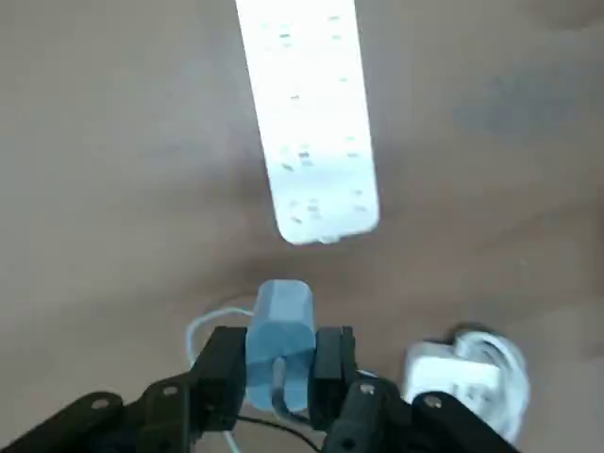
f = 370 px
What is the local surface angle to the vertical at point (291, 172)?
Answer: 88°
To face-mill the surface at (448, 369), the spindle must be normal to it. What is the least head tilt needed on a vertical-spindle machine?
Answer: 14°
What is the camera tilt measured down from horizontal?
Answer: 75°
